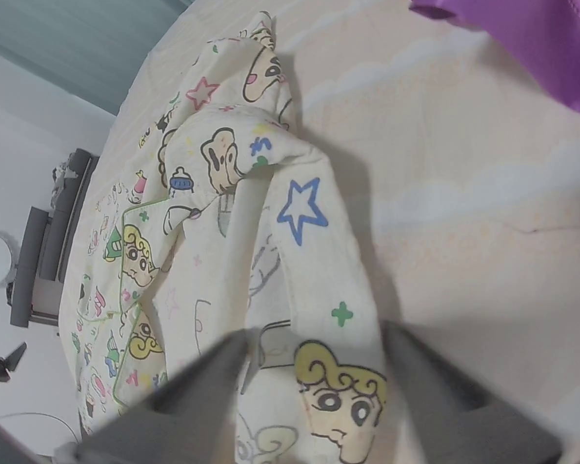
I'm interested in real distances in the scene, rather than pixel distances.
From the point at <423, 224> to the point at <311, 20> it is 0.186 metres.
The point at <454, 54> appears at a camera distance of 0.082 metres.
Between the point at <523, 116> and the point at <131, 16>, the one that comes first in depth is the point at <523, 116>.
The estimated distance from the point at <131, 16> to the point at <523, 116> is 1.963 metres.
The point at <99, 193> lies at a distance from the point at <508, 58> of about 0.807 metres.
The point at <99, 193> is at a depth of 0.594 metres.
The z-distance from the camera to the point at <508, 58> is 0.066 metres.
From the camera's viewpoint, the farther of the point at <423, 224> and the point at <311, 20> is the point at <311, 20>.
